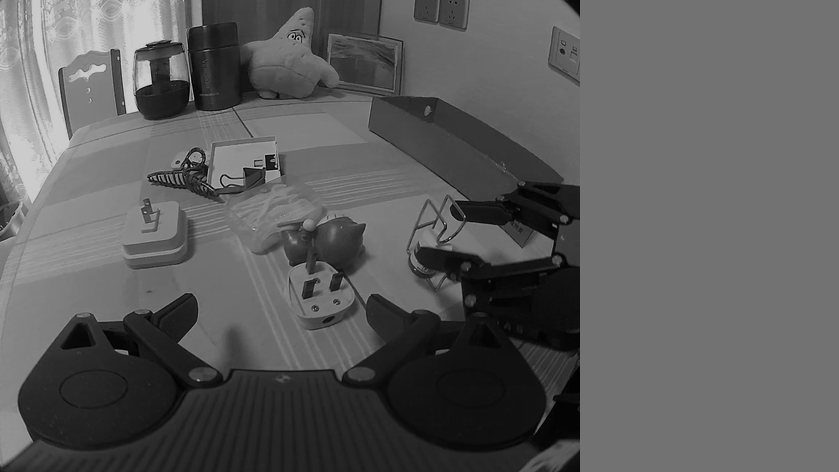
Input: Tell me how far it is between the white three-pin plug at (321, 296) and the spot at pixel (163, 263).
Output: 13.9 cm
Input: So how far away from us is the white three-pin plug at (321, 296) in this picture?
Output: 18.8 cm
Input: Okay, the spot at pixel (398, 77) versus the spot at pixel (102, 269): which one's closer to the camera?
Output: the spot at pixel (102, 269)
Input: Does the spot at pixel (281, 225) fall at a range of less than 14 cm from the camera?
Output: no
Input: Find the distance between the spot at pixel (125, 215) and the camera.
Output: 27.6 cm
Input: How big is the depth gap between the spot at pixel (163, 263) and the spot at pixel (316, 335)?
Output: 3.8 cm
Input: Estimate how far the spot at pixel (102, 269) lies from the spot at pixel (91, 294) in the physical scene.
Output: 2.9 cm
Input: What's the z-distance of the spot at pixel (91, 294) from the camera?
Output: 19.6 cm
